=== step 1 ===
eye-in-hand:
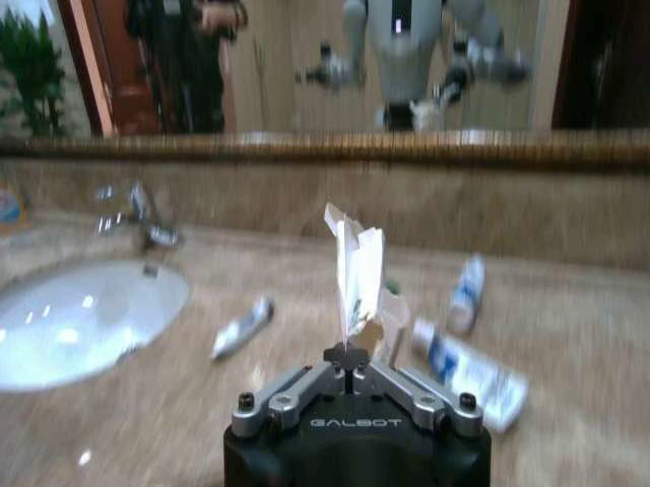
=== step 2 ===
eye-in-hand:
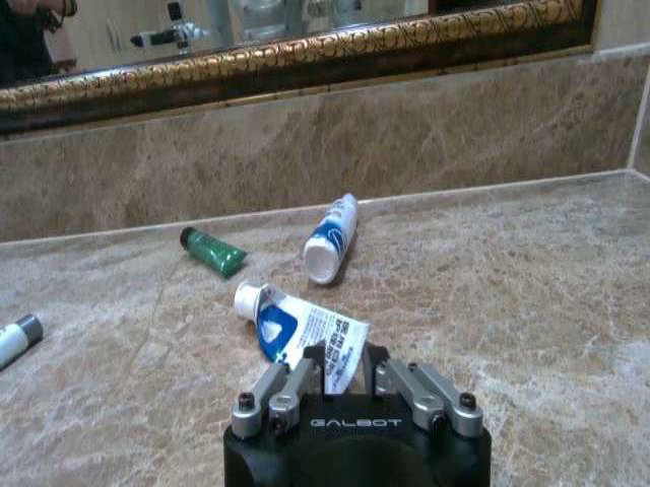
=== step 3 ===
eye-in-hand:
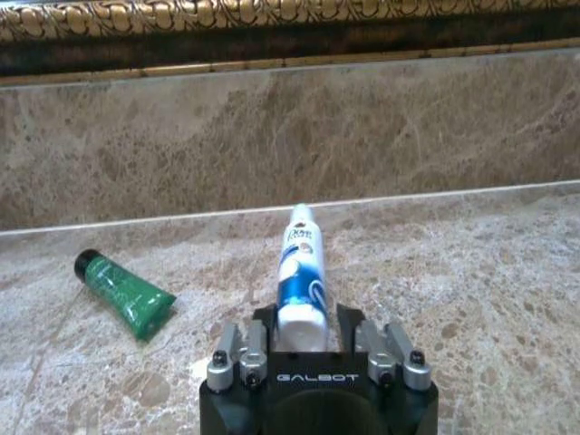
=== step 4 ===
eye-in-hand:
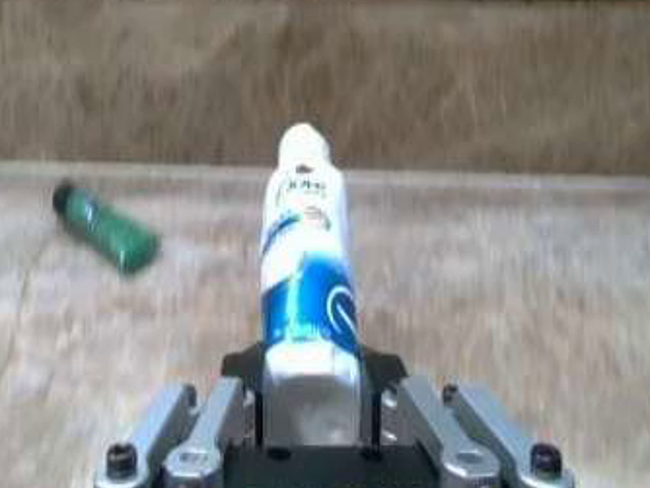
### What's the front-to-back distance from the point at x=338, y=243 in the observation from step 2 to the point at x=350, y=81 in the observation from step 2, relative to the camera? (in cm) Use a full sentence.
The additional distance from the camera to the point at x=350, y=81 in the observation from step 2, beyond the point at x=338, y=243 in the observation from step 2, is 11.0 centimeters.

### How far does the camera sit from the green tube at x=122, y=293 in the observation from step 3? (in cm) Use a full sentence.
The image puts the green tube at x=122, y=293 in the observation from step 3 at a depth of 24.8 centimeters.

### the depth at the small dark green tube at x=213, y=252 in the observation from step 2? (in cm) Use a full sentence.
The distance from the camera to the small dark green tube at x=213, y=252 in the observation from step 2 is 39.8 centimeters.

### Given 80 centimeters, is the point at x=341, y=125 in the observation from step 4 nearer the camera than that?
Yes

